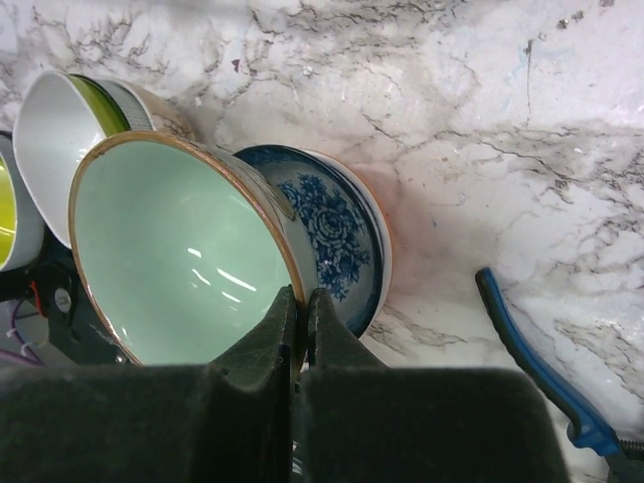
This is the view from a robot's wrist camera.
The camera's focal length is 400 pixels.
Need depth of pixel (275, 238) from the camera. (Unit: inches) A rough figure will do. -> Approximately 5 in.
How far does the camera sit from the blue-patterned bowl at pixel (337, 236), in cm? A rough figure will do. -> Estimated at 18 cm.
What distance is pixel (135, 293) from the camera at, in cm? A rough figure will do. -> Maybe 19 cm.
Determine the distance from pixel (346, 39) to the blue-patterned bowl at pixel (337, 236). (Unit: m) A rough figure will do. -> Straight line: 0.14 m.
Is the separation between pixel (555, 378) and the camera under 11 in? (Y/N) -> Y
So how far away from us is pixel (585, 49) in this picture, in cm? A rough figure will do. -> Looks like 19 cm.
